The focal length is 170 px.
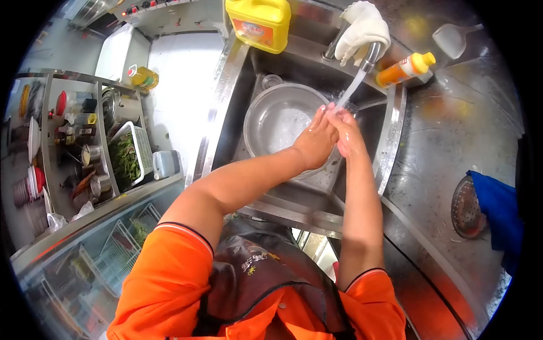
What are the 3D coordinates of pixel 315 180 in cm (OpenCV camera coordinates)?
(21.4, 1.0, 70.5)

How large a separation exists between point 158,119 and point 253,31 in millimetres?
1261

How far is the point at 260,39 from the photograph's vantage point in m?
0.331

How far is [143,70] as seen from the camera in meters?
0.890

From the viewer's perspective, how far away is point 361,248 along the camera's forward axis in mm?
277

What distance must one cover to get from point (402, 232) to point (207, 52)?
1.589 m

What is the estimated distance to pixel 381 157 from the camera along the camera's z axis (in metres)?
0.446

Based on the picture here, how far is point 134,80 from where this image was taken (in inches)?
35.17

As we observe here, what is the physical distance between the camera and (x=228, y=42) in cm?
38.4

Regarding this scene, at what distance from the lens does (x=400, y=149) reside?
434 millimetres

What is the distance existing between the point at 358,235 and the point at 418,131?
1.240 ft

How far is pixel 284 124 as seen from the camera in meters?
0.671

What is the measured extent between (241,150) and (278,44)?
1.504 ft

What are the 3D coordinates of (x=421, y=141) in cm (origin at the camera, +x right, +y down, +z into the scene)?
(44.8, -10.4, 33.4)

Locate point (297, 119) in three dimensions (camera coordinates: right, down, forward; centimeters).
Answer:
(13.4, -23.7, 66.5)

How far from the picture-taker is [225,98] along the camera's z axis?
0.438m
